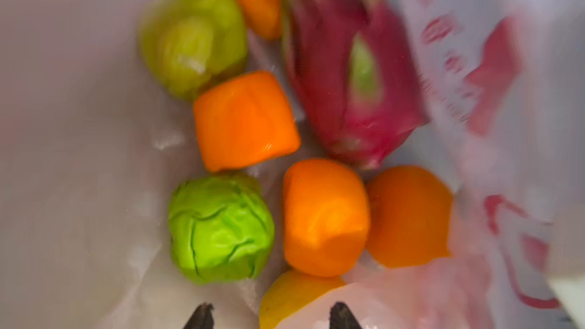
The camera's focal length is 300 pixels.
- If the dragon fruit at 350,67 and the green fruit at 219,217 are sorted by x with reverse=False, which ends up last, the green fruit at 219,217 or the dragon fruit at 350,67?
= the dragon fruit
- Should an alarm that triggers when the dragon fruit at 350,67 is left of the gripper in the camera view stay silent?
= yes
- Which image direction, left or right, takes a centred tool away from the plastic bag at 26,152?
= right
